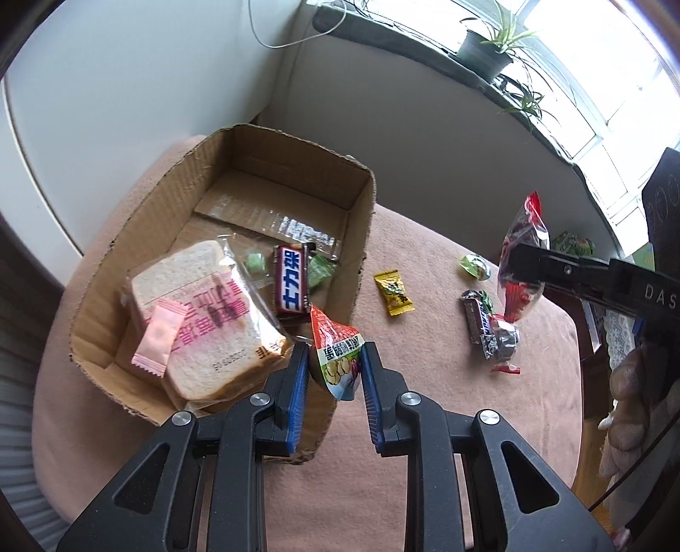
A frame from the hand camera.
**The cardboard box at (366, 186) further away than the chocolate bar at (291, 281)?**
yes

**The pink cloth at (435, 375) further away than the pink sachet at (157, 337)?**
yes

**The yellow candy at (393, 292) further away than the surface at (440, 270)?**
no

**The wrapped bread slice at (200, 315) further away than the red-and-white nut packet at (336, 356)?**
yes

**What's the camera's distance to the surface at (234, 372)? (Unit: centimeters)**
Approximately 14.4 cm.

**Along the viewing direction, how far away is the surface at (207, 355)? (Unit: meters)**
0.142 m from the camera.

